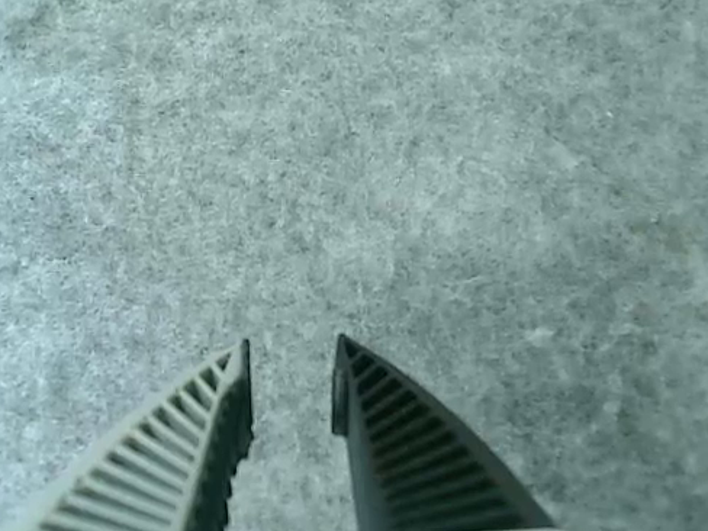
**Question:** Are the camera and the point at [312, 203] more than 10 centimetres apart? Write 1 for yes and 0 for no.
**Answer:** 1

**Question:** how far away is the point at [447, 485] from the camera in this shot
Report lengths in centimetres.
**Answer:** 9.0 centimetres.

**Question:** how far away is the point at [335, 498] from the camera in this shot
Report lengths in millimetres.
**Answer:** 180 millimetres.

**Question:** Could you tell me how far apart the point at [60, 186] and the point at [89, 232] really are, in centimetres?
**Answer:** 1.8 centimetres.

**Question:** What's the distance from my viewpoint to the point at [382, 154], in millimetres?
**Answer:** 199 millimetres.

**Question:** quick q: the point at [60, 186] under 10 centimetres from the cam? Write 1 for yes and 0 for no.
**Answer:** 0

